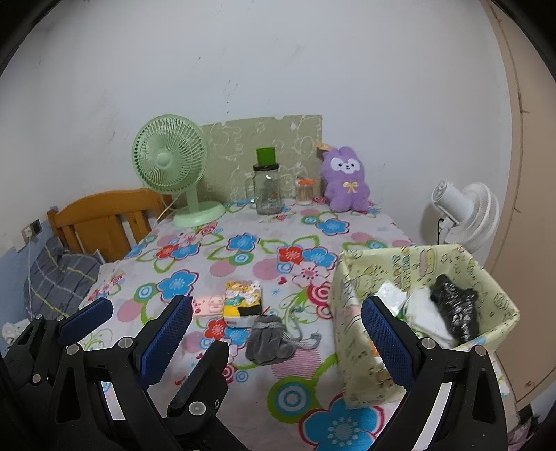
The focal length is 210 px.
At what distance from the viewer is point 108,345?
0.23m

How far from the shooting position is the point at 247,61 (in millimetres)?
509

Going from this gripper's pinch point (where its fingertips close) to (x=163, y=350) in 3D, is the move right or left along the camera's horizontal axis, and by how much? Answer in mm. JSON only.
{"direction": "left", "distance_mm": 50}

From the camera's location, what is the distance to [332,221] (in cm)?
54.1

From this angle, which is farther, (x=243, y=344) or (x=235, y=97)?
(x=235, y=97)

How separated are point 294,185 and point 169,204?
465mm

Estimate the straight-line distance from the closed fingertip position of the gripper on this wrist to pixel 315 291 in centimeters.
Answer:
20.8

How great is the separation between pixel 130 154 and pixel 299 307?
811mm

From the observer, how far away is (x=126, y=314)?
0.29 m

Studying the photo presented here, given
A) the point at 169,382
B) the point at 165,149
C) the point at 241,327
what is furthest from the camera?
the point at 165,149

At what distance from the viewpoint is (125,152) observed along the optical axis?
63.6 cm

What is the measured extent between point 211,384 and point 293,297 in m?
0.25

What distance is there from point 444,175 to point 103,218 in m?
1.49

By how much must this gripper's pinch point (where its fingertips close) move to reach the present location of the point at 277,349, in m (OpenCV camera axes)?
(0.000, 0.086, 0.082)

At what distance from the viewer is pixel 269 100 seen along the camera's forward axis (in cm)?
57.8

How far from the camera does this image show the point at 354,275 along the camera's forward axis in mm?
243

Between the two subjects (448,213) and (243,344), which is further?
(448,213)

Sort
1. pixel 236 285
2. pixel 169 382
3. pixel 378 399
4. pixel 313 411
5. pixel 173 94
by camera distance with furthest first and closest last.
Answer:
pixel 173 94 > pixel 236 285 > pixel 169 382 > pixel 313 411 > pixel 378 399

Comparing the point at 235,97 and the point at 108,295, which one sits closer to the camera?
the point at 108,295

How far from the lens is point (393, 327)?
0.258 feet

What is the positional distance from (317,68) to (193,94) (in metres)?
0.41

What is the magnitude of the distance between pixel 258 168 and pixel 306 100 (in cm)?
28.7

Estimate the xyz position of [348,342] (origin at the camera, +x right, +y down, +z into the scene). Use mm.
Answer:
(62, 89, 161)

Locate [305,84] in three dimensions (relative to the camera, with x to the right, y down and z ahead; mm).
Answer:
(93, -487, 547)

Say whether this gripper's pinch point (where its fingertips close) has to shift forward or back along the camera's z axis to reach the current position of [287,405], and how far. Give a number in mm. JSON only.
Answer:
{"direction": "forward", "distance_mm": 42}

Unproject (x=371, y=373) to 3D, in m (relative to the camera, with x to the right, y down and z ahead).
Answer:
(0.065, 0.093, 0.114)

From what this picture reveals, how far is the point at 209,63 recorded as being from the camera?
50.5 centimetres
